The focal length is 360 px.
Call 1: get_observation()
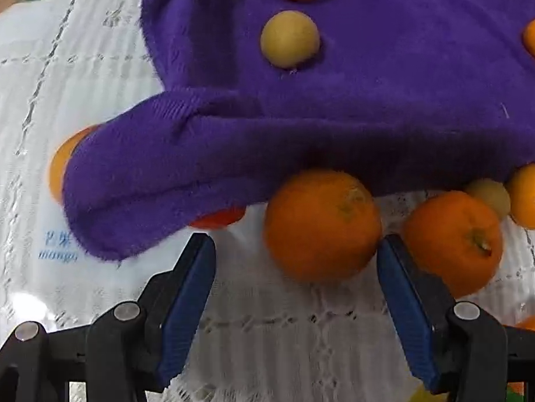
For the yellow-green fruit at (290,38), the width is 0.03 m.
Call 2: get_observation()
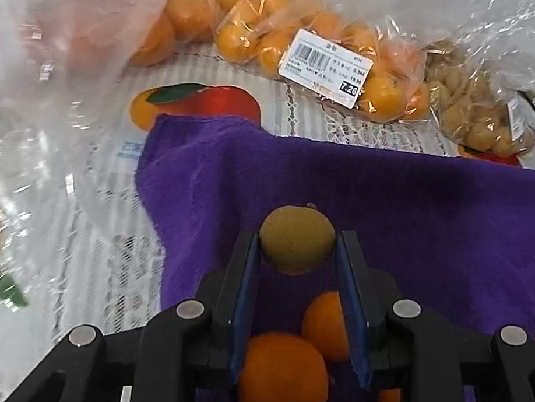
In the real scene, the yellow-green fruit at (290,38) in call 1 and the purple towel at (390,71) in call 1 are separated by 0.06 m, point to point.
